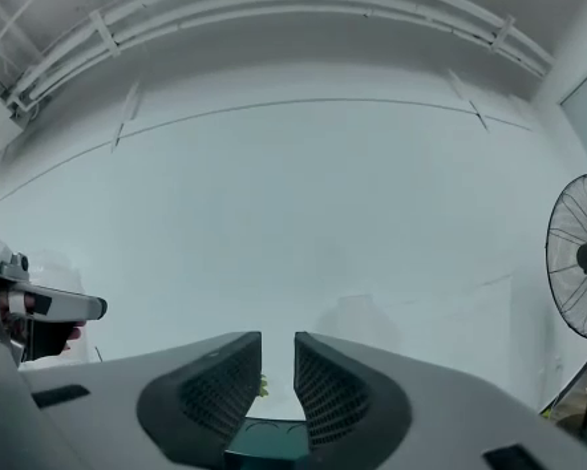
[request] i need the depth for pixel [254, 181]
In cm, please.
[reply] I'd say 91.7 centimeters.
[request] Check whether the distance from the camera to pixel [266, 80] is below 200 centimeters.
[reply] Yes.
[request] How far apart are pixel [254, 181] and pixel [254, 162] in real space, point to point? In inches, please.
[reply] roughly 4.2 inches
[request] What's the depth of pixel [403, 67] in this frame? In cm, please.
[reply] I'd estimate 126.1 centimeters.
